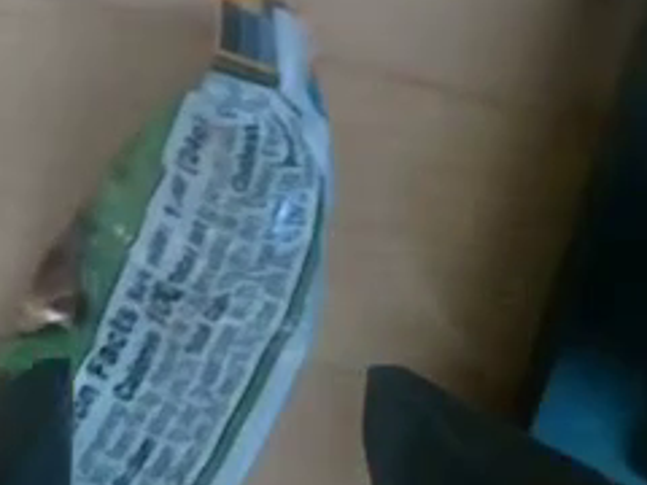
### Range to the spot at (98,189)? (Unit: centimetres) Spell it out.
eleven centimetres

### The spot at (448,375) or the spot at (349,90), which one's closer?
the spot at (349,90)

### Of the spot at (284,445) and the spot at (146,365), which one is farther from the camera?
the spot at (284,445)

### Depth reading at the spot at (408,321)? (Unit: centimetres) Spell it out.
fifteen centimetres

